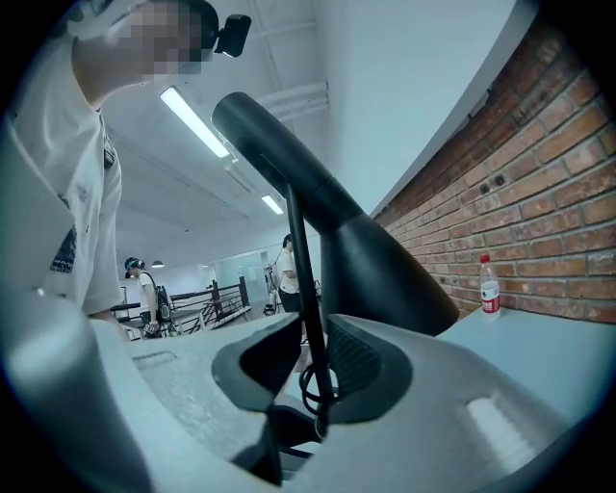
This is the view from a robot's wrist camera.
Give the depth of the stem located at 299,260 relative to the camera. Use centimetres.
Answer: 11.1 cm
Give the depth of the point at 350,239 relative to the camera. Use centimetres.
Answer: 11.6 cm
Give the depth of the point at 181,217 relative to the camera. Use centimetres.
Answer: 371.2 cm
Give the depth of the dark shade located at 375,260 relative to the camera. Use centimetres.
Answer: 10.9 cm
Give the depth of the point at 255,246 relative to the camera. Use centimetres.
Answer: 505.7 cm
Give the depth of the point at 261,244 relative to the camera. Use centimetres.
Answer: 505.0 cm
